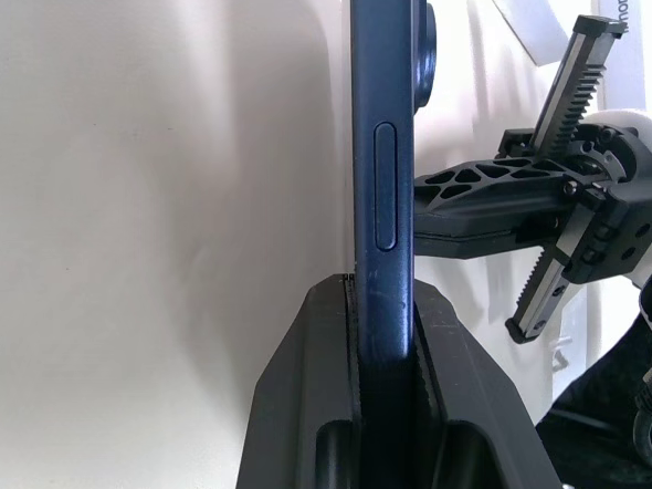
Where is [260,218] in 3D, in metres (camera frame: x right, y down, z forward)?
(-0.017, -0.007, 0.116)

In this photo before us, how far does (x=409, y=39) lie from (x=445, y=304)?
1.82 inches

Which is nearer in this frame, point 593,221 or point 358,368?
point 358,368

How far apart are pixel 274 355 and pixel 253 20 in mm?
89

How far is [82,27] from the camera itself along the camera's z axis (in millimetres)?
88

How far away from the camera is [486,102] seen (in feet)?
0.655

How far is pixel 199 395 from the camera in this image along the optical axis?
0.107 m

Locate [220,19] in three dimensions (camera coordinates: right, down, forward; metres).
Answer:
(-0.026, -0.056, 0.108)

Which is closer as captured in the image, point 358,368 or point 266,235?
point 358,368

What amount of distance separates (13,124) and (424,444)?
9.2 centimetres

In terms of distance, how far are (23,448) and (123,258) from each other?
0.138 ft

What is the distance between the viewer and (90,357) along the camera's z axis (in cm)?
9.2

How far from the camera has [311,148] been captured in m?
0.126

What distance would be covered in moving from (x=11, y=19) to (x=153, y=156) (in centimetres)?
3.4

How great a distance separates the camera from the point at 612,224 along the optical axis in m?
0.135

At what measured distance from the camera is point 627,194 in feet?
0.441

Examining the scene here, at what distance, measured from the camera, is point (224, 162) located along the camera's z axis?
0.110 m

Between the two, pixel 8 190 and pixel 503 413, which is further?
pixel 8 190

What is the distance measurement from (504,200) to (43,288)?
12.5 centimetres

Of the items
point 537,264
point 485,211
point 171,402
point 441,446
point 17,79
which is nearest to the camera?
point 441,446

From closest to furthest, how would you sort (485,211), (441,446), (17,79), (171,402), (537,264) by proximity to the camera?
(441,446) → (17,79) → (171,402) → (485,211) → (537,264)

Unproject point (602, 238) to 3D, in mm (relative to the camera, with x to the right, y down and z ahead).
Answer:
(89, -2, 138)

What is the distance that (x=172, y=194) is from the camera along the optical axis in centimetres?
10.2
